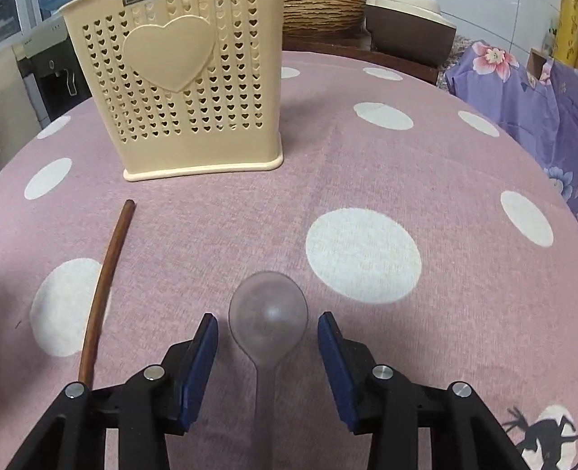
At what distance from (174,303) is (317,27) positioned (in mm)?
770

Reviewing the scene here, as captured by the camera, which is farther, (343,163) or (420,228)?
(343,163)

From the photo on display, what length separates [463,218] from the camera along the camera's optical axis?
7.11 inches

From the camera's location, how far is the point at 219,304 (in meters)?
0.134

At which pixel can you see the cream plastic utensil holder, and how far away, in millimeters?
(181, 70), 138 millimeters

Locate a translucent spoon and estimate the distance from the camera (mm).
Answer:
(269,314), 122 mm

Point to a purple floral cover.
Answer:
(560, 115)

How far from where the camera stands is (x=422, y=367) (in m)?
0.113

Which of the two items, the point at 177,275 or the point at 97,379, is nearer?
the point at 97,379

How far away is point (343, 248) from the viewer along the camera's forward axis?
6.27 inches

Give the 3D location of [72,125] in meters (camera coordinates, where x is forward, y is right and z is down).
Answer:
(0.298, -0.317, -0.170)

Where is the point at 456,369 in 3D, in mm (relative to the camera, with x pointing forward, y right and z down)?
(111, 87, 67)

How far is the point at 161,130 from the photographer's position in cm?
17.2

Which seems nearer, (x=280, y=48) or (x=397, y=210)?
(x=280, y=48)

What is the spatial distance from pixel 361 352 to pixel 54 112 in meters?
1.188

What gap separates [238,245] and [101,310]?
89mm

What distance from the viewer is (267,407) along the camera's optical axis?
0.102m

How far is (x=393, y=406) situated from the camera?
0.199 feet

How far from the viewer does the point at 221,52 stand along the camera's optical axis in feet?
0.439

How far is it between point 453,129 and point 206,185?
296 mm
